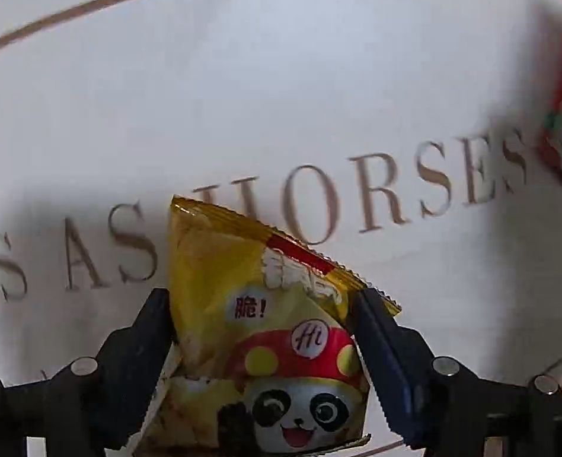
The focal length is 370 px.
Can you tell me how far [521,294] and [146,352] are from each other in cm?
14.5

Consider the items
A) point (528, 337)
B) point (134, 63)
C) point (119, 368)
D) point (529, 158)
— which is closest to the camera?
point (119, 368)

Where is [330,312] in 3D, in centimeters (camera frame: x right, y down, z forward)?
(1.3, 2.2, 9.4)

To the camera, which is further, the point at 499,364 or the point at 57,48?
the point at 499,364

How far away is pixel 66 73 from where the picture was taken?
0.09m

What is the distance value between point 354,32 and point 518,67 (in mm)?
69

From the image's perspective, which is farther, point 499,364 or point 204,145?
point 499,364

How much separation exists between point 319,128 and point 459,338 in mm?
99

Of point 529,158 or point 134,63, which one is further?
point 529,158

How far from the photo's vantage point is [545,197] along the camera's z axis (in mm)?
121

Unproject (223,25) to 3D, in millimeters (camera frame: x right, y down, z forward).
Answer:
(-16, -59, 94)

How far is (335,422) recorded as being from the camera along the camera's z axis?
0.09 metres

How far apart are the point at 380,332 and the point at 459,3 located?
112 millimetres

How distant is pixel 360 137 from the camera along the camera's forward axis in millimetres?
107

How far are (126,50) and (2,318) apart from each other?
0.358 feet

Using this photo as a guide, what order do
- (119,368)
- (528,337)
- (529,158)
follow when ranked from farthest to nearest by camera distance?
(528,337) → (529,158) → (119,368)

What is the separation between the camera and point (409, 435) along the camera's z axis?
68mm

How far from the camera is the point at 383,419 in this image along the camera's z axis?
0.14 m

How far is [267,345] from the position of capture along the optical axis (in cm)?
8.5

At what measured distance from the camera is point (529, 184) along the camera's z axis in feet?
0.39

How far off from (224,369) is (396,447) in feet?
0.38

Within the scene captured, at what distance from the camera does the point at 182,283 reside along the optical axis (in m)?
0.09

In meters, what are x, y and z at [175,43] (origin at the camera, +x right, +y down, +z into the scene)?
(-0.031, -0.054, 0.093)
